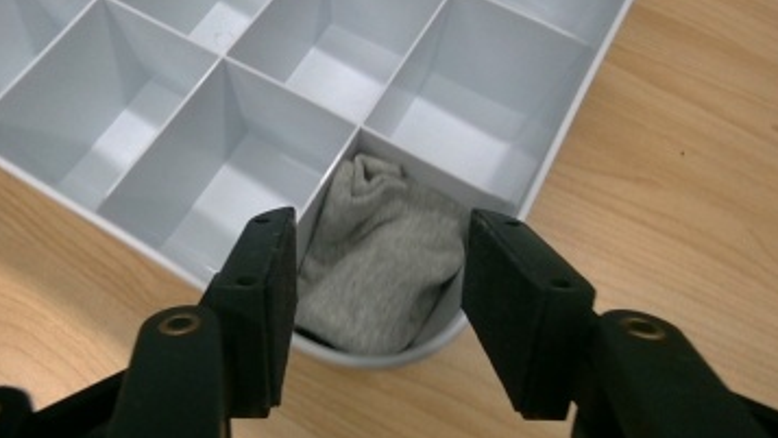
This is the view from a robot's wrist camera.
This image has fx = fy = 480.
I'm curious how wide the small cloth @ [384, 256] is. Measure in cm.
About 5.1 centimeters

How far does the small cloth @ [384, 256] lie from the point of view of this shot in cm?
About 17.5 centimeters

